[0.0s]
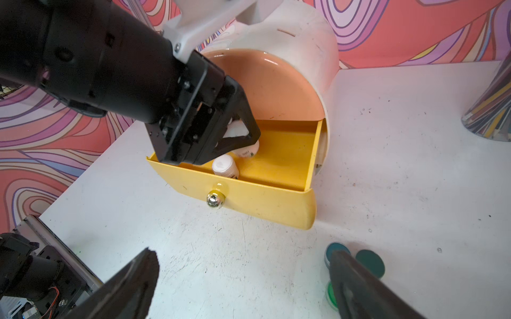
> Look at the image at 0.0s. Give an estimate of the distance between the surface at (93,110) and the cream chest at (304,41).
0.214 m
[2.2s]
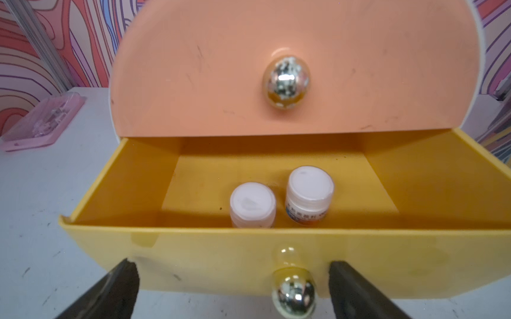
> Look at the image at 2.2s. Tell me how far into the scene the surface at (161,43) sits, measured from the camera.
0.093 m
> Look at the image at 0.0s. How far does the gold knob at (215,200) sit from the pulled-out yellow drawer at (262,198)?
0.061 m
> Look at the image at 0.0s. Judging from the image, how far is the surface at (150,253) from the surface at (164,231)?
0.331 m
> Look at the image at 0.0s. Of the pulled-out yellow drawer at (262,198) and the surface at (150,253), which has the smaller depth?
the surface at (150,253)
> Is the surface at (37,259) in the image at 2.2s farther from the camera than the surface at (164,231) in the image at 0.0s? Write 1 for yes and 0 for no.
0
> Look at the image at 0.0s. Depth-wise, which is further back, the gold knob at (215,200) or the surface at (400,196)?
the surface at (400,196)
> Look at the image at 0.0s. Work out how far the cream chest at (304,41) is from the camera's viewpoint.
0.205 m
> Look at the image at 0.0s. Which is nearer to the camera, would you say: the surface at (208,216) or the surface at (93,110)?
the surface at (93,110)
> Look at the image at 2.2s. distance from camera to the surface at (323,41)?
0.093 m
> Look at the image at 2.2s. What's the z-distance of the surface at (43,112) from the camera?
0.449 m
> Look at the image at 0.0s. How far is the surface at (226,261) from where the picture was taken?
0.309 m
